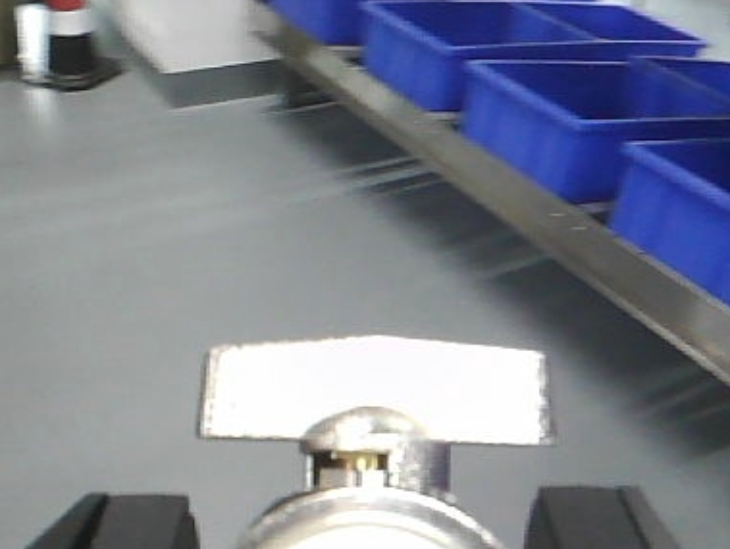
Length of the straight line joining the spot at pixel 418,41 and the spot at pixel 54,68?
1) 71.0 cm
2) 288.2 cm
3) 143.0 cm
3

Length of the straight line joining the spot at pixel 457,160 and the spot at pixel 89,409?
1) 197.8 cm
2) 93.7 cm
2

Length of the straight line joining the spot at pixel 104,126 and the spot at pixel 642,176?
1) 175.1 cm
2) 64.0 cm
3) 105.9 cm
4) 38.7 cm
1

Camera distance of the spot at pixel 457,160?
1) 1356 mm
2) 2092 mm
2

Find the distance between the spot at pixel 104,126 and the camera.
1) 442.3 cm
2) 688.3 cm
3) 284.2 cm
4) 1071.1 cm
3

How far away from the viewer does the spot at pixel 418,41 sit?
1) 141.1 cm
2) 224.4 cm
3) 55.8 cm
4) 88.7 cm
2

